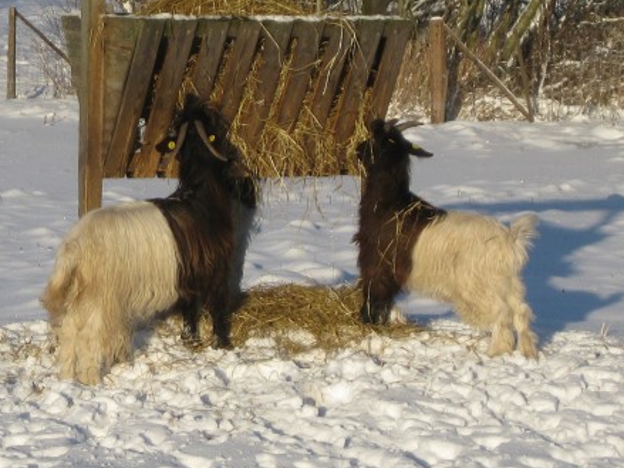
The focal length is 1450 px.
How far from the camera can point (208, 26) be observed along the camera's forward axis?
7.43 meters

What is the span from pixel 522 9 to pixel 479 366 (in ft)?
56.4

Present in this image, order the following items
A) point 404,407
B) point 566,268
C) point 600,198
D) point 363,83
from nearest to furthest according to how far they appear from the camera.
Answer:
point 404,407, point 363,83, point 566,268, point 600,198

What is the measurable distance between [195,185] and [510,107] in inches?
581

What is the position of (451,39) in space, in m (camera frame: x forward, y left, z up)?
(22.02, -2.10, 2.94)

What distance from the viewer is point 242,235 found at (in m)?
7.62

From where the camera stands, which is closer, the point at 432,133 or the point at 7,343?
the point at 7,343

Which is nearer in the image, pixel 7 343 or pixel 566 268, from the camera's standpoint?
pixel 7 343

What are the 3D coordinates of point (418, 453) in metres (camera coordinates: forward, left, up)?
(6.19, -0.45, -0.92)

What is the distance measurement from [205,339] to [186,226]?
921 millimetres

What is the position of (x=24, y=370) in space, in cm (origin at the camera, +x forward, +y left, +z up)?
(719, 143, -68)

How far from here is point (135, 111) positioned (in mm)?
7606

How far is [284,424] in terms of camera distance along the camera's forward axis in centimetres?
649

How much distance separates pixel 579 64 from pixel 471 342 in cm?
1639

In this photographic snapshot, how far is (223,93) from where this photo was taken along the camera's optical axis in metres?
7.67

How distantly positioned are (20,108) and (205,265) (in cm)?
1535

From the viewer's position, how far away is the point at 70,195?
1362cm

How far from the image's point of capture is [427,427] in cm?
646

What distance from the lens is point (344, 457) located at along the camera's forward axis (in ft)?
20.1

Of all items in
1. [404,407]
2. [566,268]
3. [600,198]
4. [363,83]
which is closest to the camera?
[404,407]

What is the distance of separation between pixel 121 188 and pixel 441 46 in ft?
22.1

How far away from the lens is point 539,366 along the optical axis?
7.34 meters

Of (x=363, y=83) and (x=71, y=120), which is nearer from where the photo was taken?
(x=363, y=83)
